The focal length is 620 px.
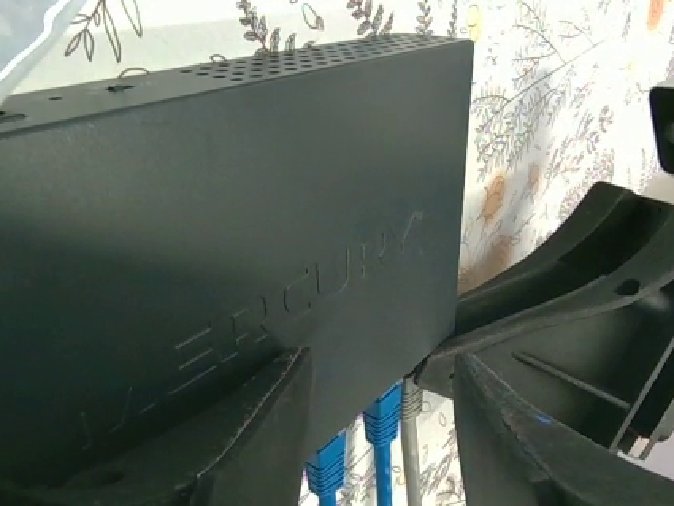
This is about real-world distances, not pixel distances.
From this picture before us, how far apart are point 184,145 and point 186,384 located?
4.7 cm

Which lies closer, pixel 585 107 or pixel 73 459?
pixel 73 459

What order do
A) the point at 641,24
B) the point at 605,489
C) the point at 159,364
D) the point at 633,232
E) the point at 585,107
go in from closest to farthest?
the point at 605,489, the point at 159,364, the point at 633,232, the point at 585,107, the point at 641,24

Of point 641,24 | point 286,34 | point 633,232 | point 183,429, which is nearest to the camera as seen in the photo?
point 183,429

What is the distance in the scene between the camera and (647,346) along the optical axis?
0.702 ft

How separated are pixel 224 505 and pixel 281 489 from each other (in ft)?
0.130

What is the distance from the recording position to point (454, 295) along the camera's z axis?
0.212 m

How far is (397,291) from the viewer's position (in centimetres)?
18.1

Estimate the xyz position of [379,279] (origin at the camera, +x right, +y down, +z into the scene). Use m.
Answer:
(0.012, 0.008, 0.171)

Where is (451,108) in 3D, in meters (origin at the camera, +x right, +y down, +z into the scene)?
(0.033, -0.041, 0.177)

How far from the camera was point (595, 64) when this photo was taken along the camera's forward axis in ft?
1.105

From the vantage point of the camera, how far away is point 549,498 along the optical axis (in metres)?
0.062

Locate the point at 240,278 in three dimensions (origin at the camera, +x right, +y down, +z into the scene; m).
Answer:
(-0.019, 0.005, 0.128)

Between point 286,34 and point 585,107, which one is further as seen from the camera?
point 585,107

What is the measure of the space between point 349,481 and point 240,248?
0.146 m

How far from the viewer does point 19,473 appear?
0.100m

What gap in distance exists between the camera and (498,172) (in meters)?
0.274

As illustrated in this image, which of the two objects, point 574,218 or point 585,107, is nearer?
point 574,218

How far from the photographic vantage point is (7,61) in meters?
0.068

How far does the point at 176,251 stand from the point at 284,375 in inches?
1.25

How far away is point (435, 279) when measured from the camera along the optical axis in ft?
0.649

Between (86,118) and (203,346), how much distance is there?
0.050m

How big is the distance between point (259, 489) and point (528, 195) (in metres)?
0.252
